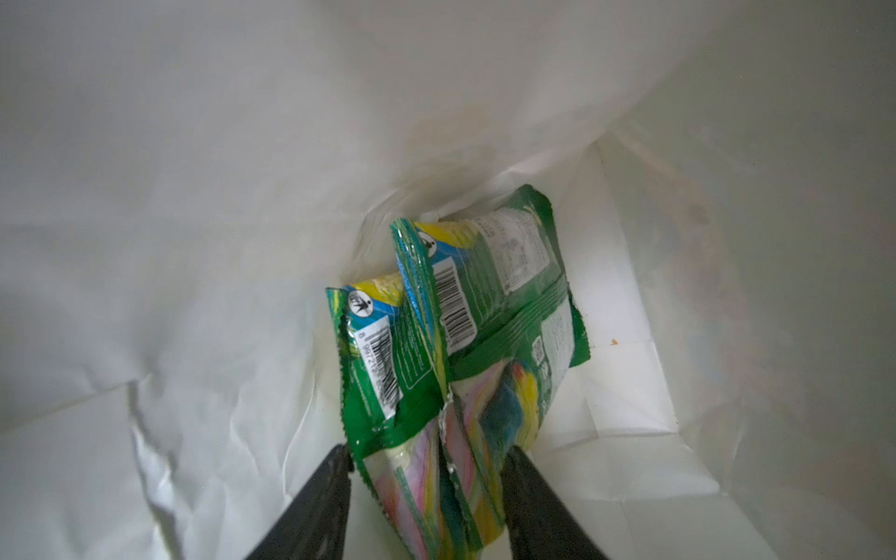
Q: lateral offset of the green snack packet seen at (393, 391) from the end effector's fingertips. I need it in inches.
Approximately 0.5 in left.
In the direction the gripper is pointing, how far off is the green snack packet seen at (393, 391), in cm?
Estimated 1.2 cm.
